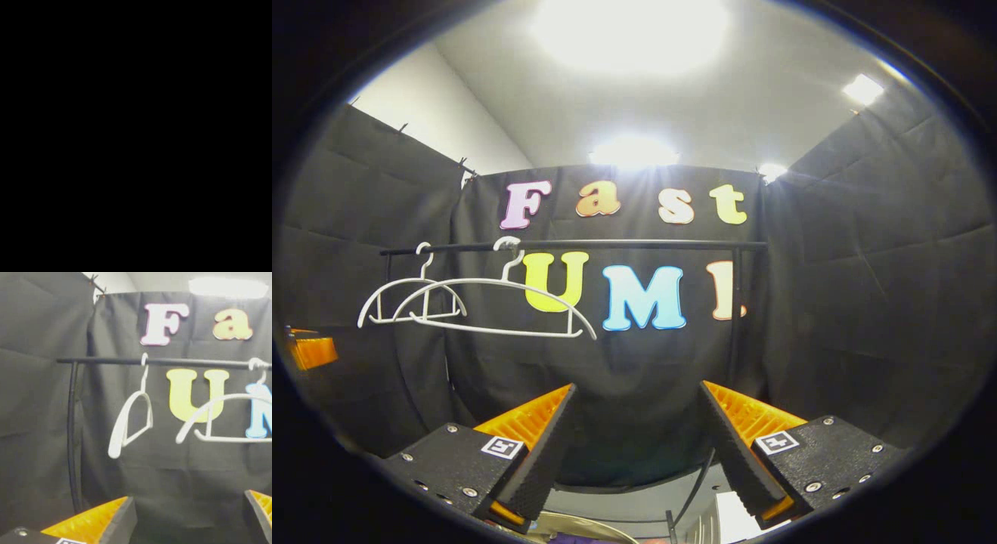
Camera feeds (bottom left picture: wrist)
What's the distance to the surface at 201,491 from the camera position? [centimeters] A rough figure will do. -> Around 79 centimeters.
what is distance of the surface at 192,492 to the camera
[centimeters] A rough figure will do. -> About 80 centimeters.
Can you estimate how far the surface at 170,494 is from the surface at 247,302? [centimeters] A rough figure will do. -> Somewhere around 107 centimeters.
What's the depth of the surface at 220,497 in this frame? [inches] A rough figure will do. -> Around 30 inches.
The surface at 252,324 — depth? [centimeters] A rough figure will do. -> 84 centimeters, roughly.
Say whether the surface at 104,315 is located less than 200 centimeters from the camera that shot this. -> yes
